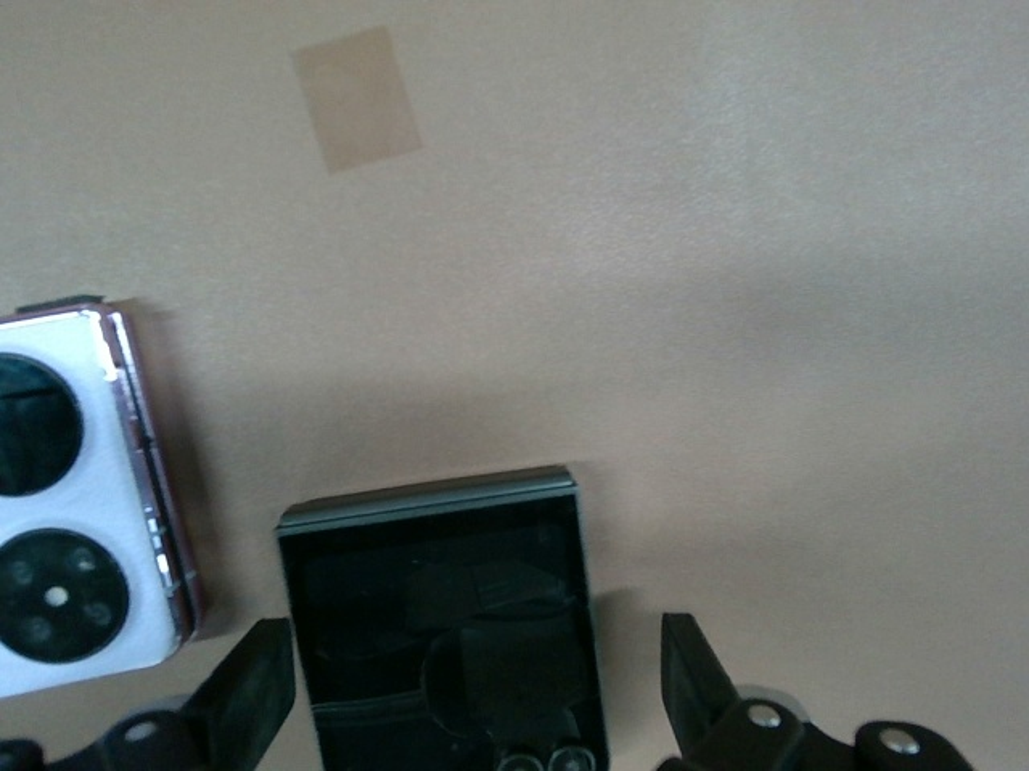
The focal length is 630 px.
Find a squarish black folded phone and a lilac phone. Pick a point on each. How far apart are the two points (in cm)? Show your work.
Squarish black folded phone: pixel (442, 617), depth ≈ 15.0 cm
Lilac phone: pixel (73, 514), depth ≈ 14.0 cm
Offset across the image ≈ 8.7 cm
Depth offset = 15.0 - 14.0 = 1.0 cm
Total distance = √(offset across the image² + depth offset²) = √(8.7² + 1.0²) = 8.8 cm
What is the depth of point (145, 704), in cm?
16.1
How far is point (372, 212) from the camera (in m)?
0.15
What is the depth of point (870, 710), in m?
0.17
